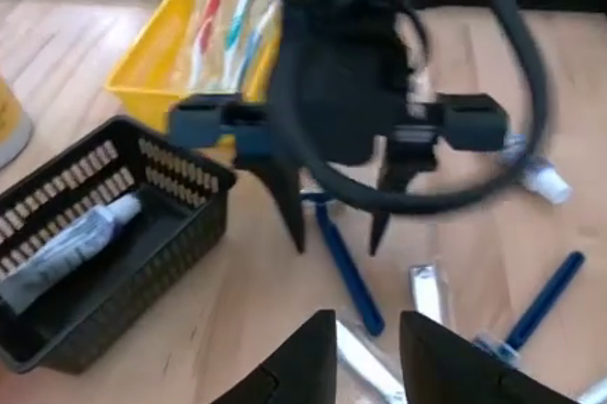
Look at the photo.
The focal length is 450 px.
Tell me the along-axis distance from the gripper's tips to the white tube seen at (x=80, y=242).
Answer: Close to 17.1 cm.
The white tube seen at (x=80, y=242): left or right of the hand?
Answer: Left, judging by the image.
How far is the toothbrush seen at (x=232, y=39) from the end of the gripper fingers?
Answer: Approximately 35.0 cm.
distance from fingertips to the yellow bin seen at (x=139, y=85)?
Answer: 33.3 cm from the fingertips.
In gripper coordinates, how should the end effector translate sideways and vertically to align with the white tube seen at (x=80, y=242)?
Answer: It's 16.6 cm left and 3.3 cm down in the gripper's frame.
